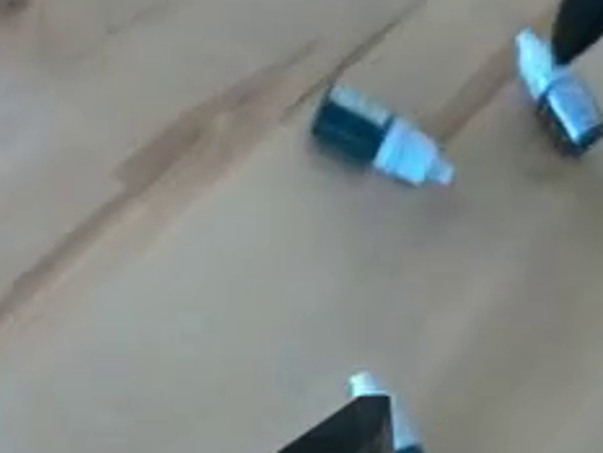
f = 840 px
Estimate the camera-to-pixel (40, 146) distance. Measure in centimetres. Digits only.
26.8

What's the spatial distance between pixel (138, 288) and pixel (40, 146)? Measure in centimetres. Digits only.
5.2

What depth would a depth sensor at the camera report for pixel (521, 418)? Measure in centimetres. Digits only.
25.7

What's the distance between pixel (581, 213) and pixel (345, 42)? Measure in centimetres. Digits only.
10.3

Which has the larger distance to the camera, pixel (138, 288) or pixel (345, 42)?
pixel (345, 42)

